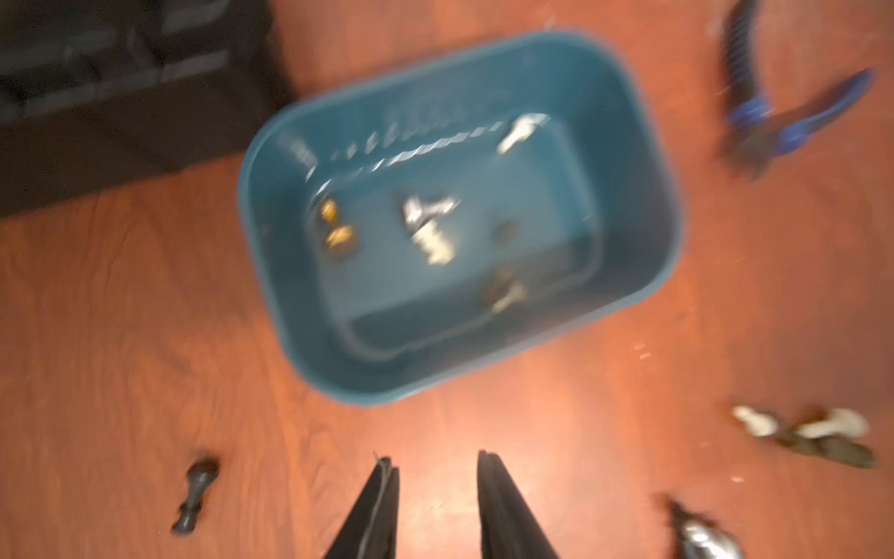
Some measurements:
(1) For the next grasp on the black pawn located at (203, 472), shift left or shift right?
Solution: left
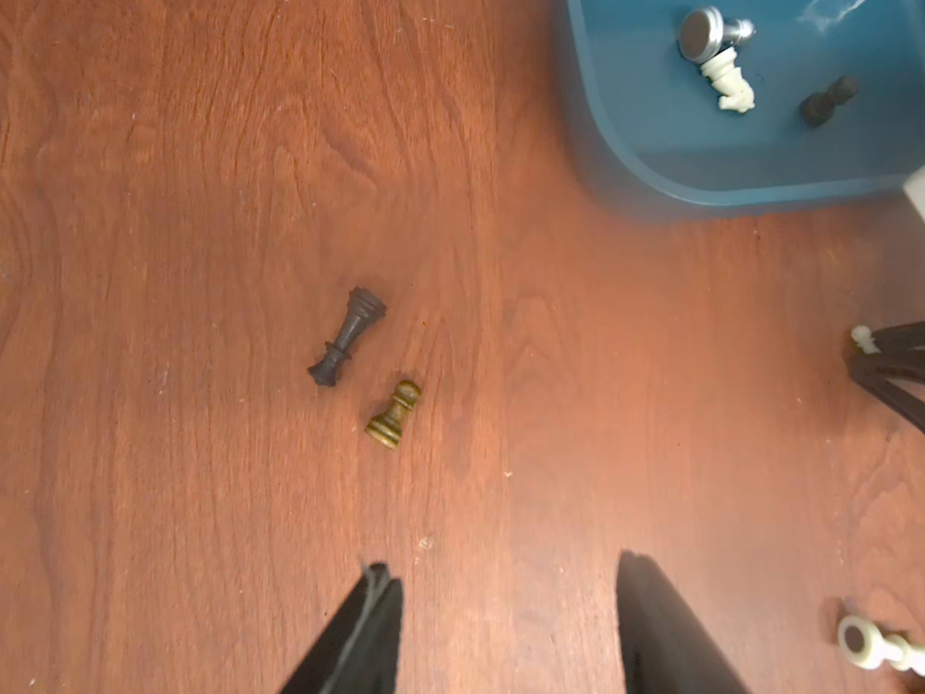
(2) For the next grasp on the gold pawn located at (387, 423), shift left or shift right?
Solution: left
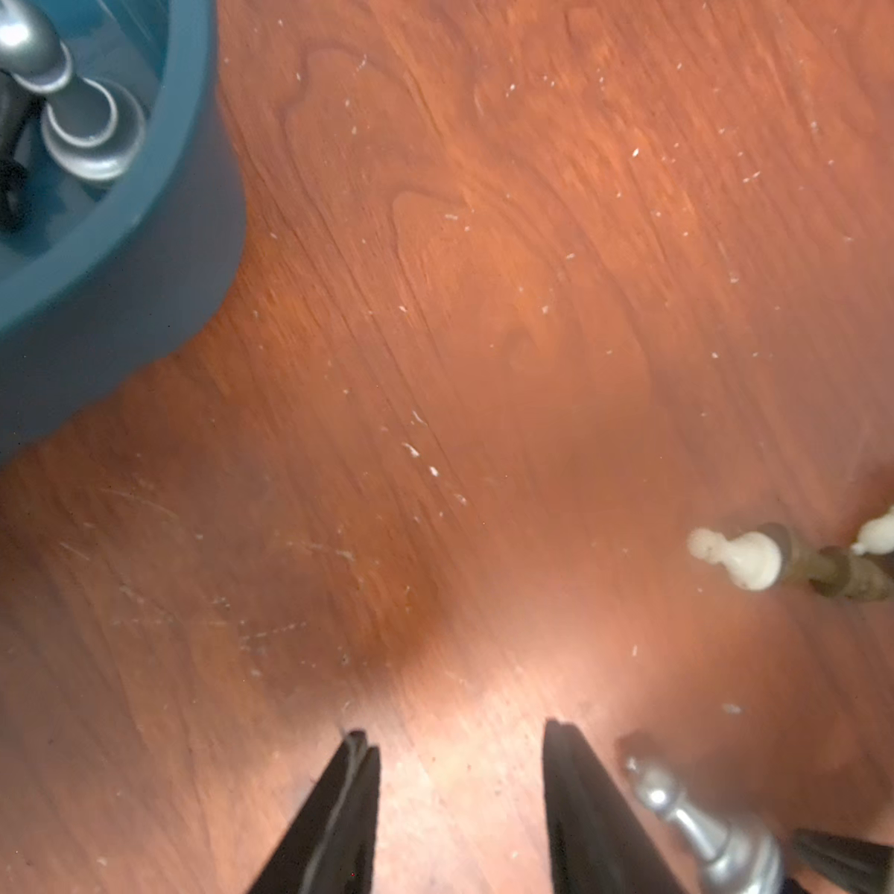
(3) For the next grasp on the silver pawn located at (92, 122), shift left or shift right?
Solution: left
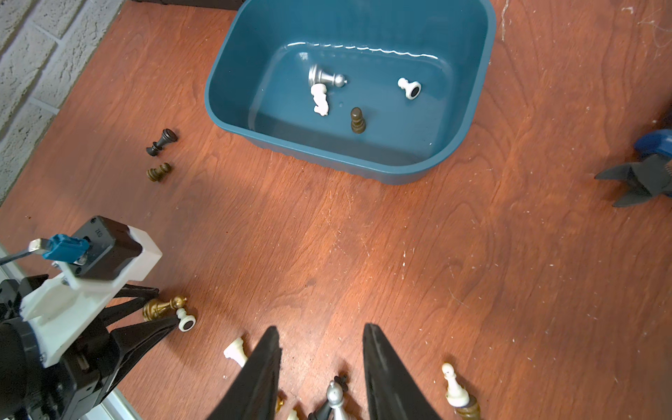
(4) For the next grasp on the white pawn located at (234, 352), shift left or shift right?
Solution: left
